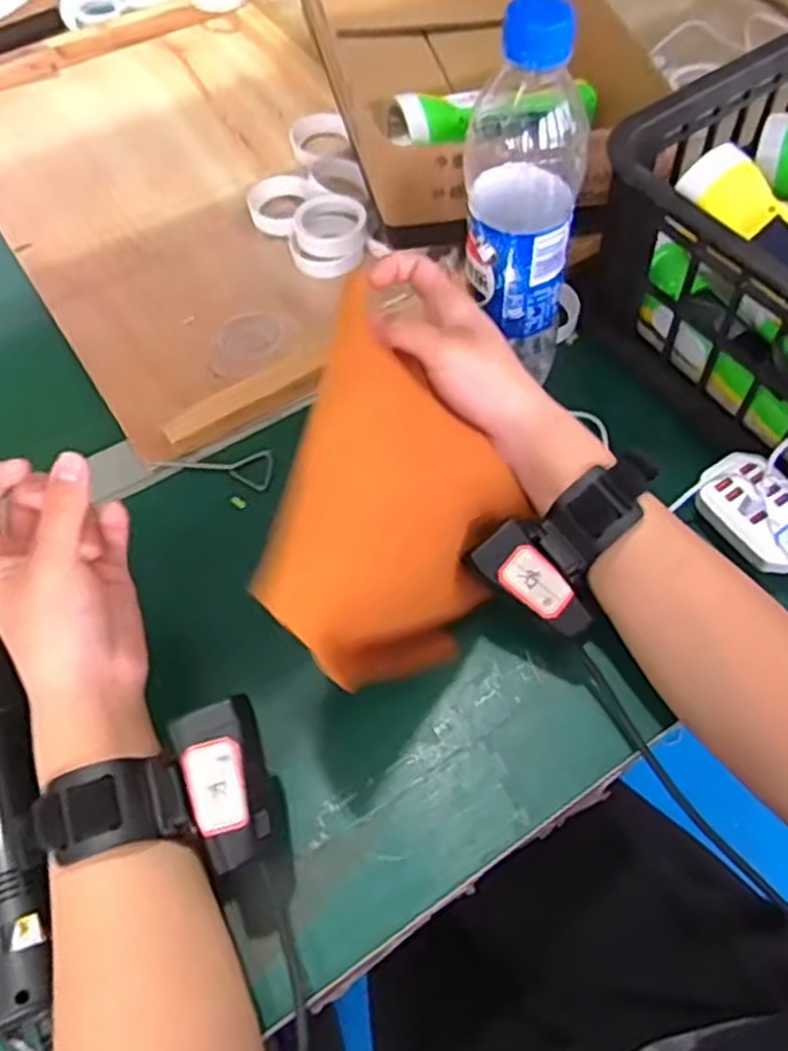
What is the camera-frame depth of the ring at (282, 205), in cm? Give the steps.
Edges: (307, 177), (261, 233)
Real size parallel to the image plane: about 5.6 cm
Size in the image = sqrt((307 - 261)^2 + (233 - 177)^2) = 72 px
Focal length: about 780 px
Depth = focal length * real size / size in the image = 780 * 5.6 / 72 = 60.7 cm
